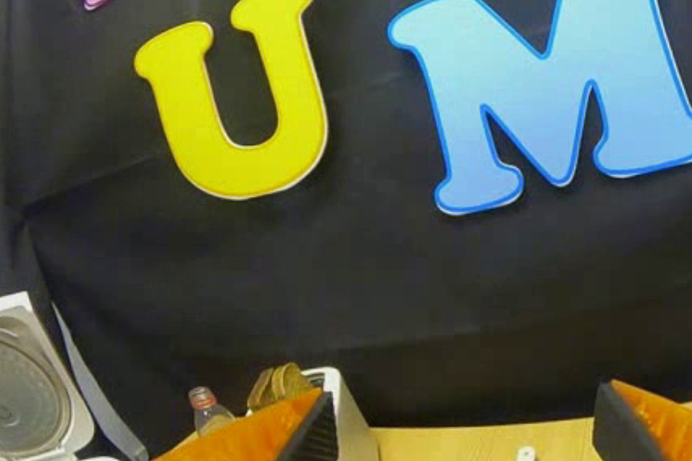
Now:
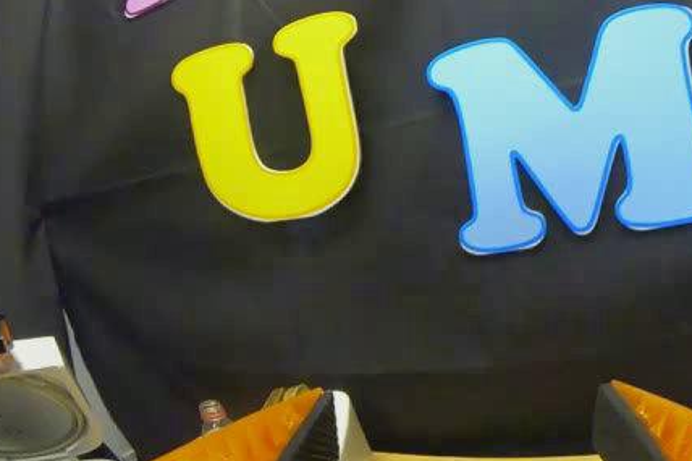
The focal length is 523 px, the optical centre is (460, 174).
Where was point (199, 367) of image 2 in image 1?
[188, 354]
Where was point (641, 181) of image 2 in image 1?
[617, 127]
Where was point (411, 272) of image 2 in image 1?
[390, 238]
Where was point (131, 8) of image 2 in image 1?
[91, 0]
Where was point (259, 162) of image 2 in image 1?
[228, 139]
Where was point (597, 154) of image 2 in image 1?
[569, 102]
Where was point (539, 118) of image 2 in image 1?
[506, 70]
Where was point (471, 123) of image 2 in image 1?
[437, 80]
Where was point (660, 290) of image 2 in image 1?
[647, 240]
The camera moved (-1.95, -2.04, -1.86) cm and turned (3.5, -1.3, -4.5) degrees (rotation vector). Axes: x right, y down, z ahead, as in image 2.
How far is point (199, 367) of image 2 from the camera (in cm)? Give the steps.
Same point in image 1: (188, 354)
Lens distortion: too large to triangulate
Depth ≈ 78.8 cm
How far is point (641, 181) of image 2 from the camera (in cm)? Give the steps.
Same point in image 1: (617, 127)
Lens distortion: too large to triangulate
Depth ≈ 62.0 cm
